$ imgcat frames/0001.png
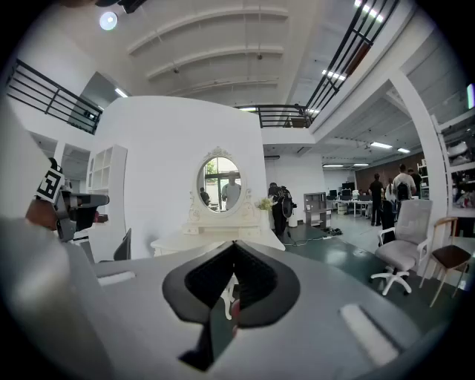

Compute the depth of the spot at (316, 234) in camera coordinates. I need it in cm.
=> 257 centimetres
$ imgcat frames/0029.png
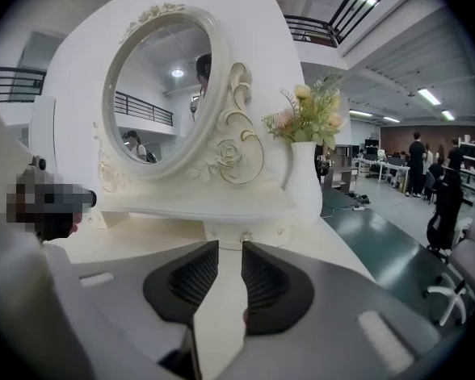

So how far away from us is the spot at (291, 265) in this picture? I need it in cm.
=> 7 centimetres
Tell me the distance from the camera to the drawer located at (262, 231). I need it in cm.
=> 22 centimetres
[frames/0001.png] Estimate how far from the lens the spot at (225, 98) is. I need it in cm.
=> 410 centimetres
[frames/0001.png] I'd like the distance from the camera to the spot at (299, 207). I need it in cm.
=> 353 centimetres
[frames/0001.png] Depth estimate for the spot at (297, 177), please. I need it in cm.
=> 359 centimetres
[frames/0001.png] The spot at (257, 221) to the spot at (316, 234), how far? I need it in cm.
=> 271 centimetres
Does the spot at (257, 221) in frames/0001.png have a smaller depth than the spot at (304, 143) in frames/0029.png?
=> no
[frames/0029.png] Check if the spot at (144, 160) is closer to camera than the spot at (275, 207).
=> no
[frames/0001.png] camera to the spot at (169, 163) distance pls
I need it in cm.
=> 112 centimetres
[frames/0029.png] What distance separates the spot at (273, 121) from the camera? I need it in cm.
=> 27 centimetres
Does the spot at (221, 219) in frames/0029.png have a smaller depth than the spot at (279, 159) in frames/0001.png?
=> yes
